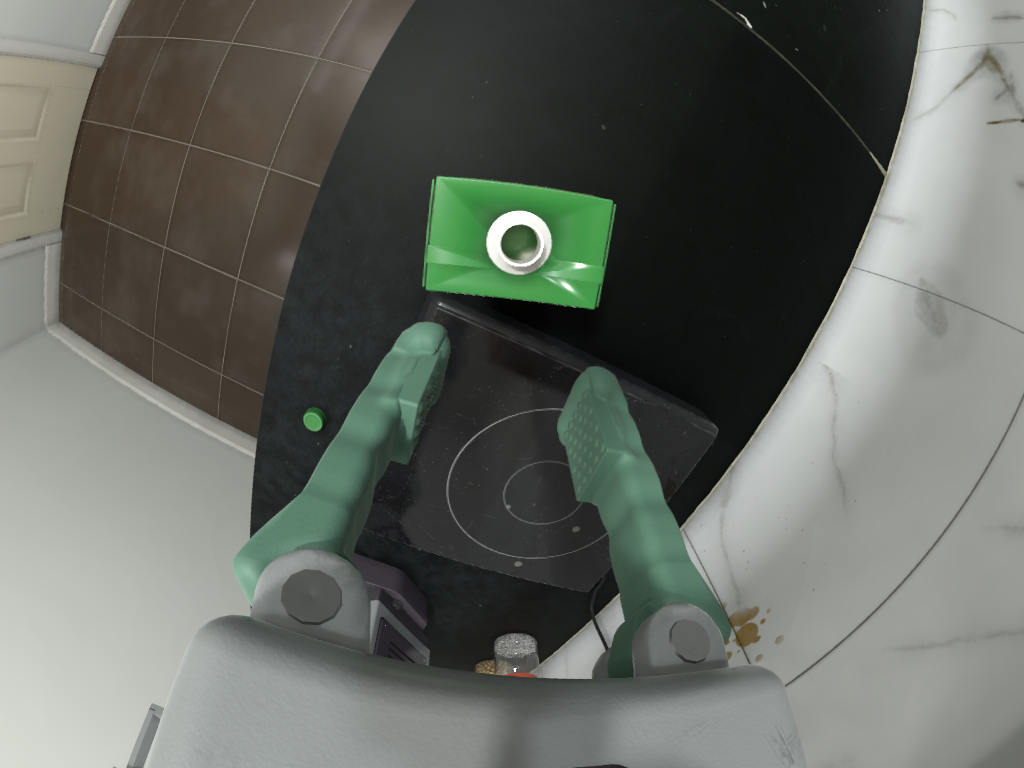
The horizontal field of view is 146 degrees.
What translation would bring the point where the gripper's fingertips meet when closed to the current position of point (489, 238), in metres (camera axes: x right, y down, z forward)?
(-0.009, -0.071, 0.051)

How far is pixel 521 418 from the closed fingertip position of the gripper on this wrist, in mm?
241

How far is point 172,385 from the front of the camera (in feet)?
4.257

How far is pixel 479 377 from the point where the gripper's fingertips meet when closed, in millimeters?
222

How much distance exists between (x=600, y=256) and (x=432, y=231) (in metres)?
0.085

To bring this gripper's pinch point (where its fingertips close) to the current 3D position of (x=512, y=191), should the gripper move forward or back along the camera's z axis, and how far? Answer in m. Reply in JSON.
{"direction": "forward", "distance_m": 0.043}

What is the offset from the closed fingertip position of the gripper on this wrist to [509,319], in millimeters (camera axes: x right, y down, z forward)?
(-1, -61, 241)

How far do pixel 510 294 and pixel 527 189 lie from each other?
54 mm

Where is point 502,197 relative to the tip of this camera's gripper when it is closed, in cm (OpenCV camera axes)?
(-0.3, -9.0, 4.4)

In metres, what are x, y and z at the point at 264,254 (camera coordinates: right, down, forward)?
(-0.838, -0.438, 1.132)

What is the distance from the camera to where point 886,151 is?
31.4 centimetres

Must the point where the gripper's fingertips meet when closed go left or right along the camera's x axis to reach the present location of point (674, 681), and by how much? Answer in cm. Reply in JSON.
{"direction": "right", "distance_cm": 2.4}

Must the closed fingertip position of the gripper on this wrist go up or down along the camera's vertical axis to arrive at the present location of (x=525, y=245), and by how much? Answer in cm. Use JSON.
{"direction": "up", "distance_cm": 8.0}

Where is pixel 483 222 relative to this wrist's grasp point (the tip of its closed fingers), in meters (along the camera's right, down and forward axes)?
(-0.012, -0.079, 0.049)

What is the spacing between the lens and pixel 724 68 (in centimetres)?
29.2

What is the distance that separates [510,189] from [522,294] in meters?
0.054

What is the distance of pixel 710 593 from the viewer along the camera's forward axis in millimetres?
70

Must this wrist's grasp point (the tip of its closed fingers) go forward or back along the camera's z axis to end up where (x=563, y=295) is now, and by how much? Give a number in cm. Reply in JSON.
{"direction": "forward", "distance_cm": 6.6}

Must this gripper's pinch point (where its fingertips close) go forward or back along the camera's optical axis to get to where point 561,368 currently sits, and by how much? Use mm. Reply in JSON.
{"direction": "forward", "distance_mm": 220}

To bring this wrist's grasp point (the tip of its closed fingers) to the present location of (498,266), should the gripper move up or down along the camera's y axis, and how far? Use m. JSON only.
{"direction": "up", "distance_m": 0.058}
